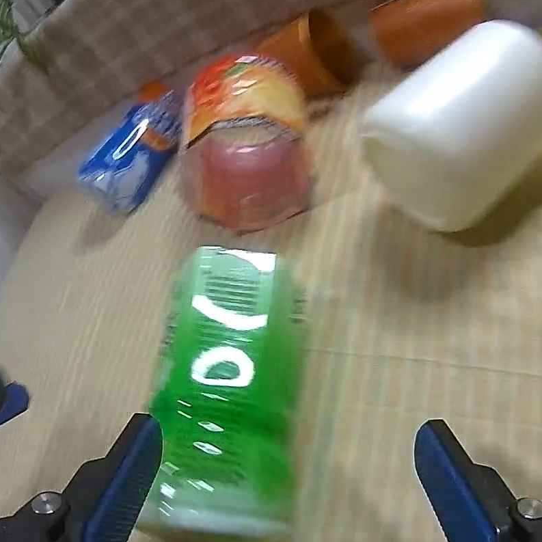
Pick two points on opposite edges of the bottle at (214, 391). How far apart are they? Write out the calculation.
Real size: about 5.9 cm
Edge pixels: (154, 386), (297, 400)
Size in pixels = sqrt((297 - 154)^2 + (400 - 386)^2) = 144 px
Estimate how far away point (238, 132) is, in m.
0.201
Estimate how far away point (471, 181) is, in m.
0.153
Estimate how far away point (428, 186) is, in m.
0.163
